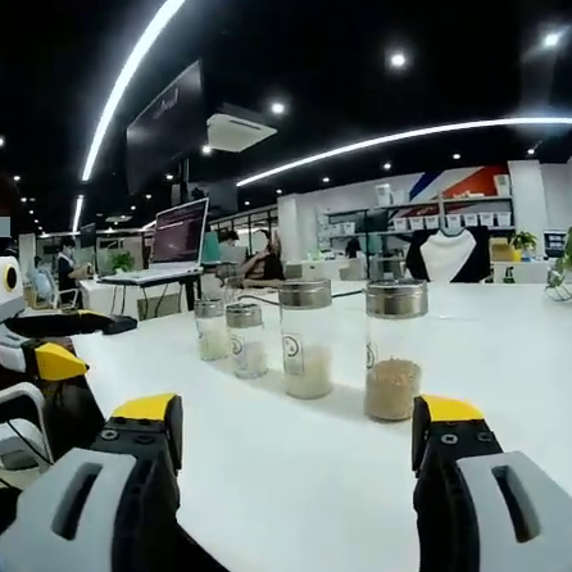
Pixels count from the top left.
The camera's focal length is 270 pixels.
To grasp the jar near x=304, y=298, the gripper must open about 5cm.
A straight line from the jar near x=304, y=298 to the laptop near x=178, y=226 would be 85cm long.
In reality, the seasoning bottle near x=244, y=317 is 5cm wide.
